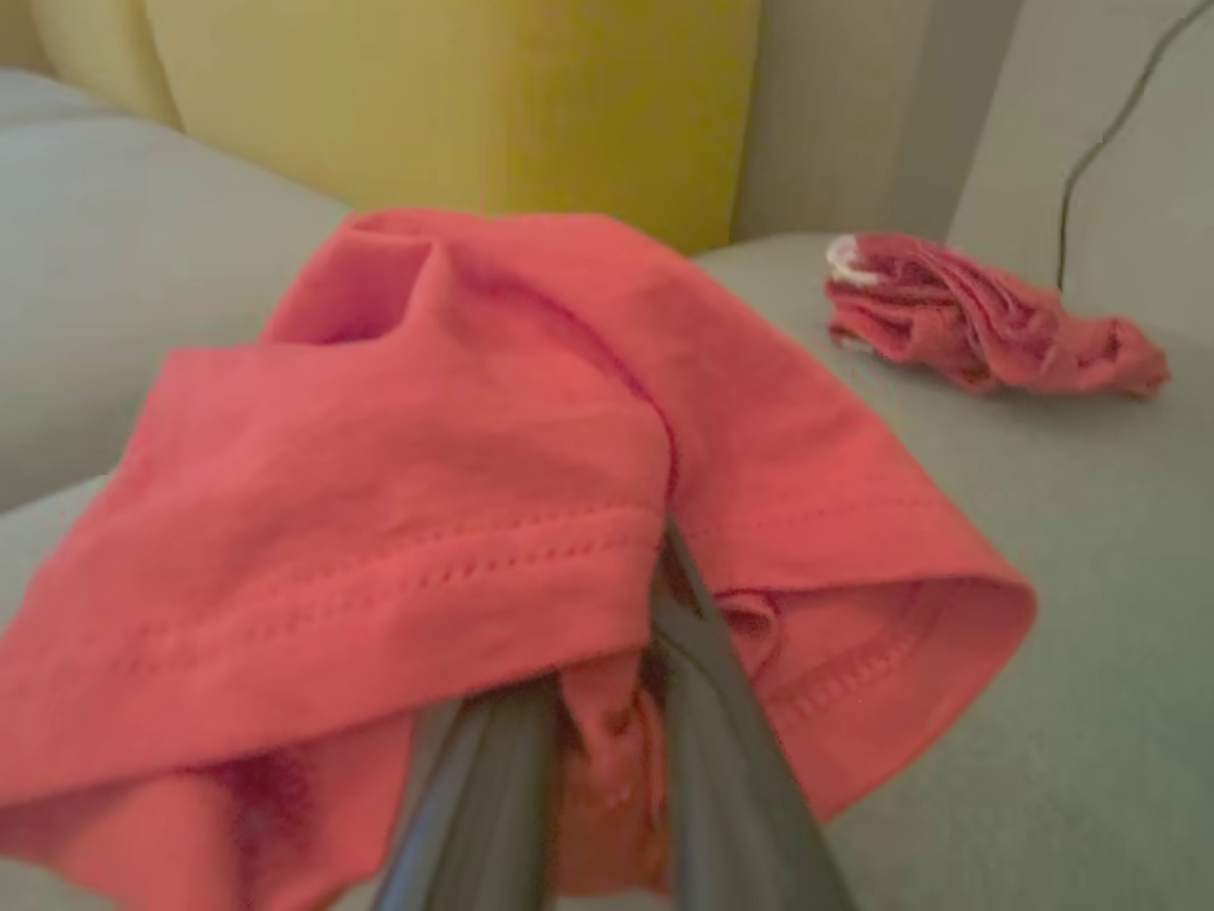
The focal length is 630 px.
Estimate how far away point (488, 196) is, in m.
0.606
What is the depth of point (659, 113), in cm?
59.5
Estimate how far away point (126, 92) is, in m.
1.350
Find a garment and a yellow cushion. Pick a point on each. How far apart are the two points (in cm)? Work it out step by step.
Garment: pixel (942, 312), depth ≈ 34.5 cm
Yellow cushion: pixel (497, 95), depth ≈ 54.6 cm
Difference across the image ≈ 36.8 cm
Depth difference = 54.6 − 34.5 = 20.1 cm
Total distance = √(difference across the image² + depth difference²) = √(36.8² + 20.1²) = 41.9 cm
